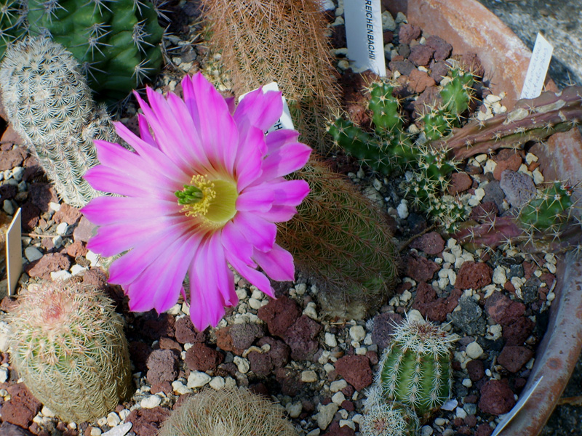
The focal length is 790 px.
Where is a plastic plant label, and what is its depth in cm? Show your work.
Location: (14, 252)
Endpoints: (12, 294), (18, 208)
Span in the image = √((18 - 12)² + (294 - 208)²) = 86 px
Physical span ≈ 3.9 cm
Depth = focal length · physical span / span in the image = 790 · 3.9 / 86 = 35.8 cm
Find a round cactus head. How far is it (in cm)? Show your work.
Location: (417, 366)
Endpoints: (418, 414), (419, 321)
Span in the image = √((419 - 418)² + (414 - 321)²) = 93 px
Physical span ≈ 3.6 cm
Depth = focal length · physical span / span in the image = 790 · 3.6 / 93 = 30.6 cm
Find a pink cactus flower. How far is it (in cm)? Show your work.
Location: (198, 200)
Endpoints: (143, 311), (254, 91)
Span in the image = √((254 - 143)² + (311 - 91)²) = 246 px
Physical span ≈ 7.9 cm
Depth = focal length · physical span / span in the image = 790 · 7.9 / 246 = 25.4 cm
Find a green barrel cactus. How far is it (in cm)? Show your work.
Location: (70, 350)
Endpoints: (40, 285), (102, 416)
Span in the image = √((102 - 40)² + (416 - 285)²) = 145 px
Physical span ≈ 5.6 cm
Depth = focal length · physical span / span in the image = 790 · 5.6 / 145 = 30.5 cm
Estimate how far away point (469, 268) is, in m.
0.349
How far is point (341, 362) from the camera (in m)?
0.330
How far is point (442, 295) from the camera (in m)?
0.351
